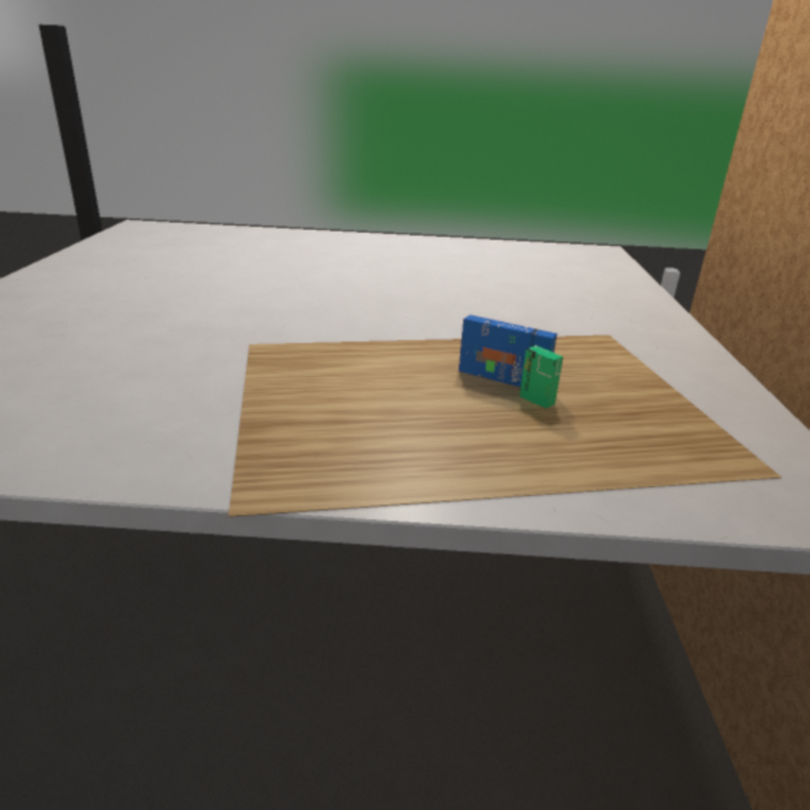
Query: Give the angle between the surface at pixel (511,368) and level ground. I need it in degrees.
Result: 90 deg
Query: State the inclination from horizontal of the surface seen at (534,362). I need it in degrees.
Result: 89 deg
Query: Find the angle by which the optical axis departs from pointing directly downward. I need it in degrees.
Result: 62 deg
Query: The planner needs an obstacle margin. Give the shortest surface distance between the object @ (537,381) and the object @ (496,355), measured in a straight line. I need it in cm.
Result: 0.9 centimetres
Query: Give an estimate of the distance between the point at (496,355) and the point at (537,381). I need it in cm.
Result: 7.2 centimetres
